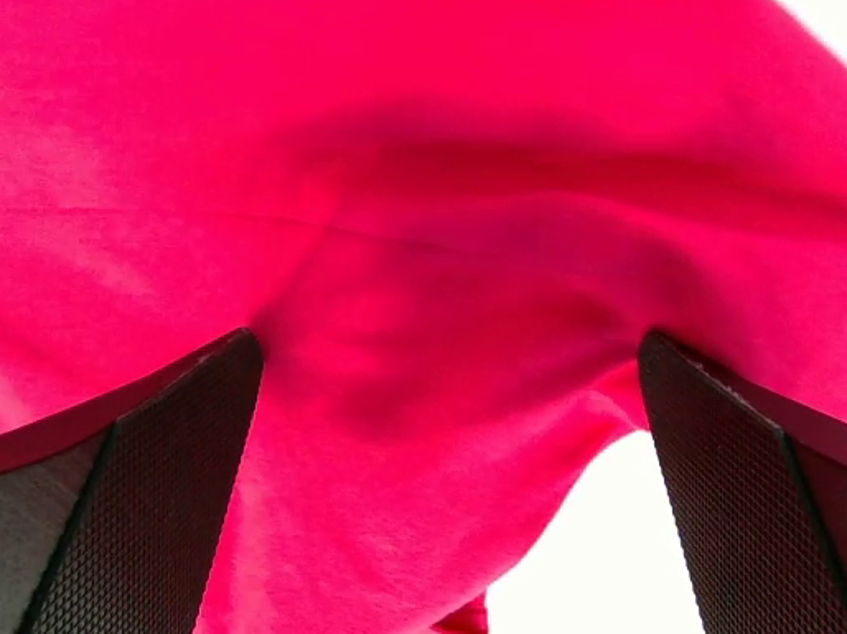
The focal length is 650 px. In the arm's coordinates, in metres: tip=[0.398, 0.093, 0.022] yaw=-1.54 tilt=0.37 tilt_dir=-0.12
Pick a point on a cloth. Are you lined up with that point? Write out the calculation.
Cloth: pixel (445, 129)
Where the gripper would land: (445, 342)
Error right in the image ≈ 0.001 m
Error up in the image ≈ 0.049 m
Image right, in the arm's axes = (cos(yaw), sin(yaw)) = (cos(-1.54), sin(-1.54)) = (0.031, -1.000)
Image up, in the arm's axes = (-sin(yaw), cos(yaw)) = (1.000, 0.031)
Move = error right · image right + error up · image up = 0.001 · (0.031, -1.000) + 0.049 · (1.000, 0.031) = (0.049, 0.001) m
Target = tip + move = (0.398, 0.093) + (0.049, 0.001) = (0.447, 0.094) m
Length of the move = √(0.049² + 0.001²) = 0.049 m
Lined up (within 0.02 m)? 0.049 ≥ 0.02, so no
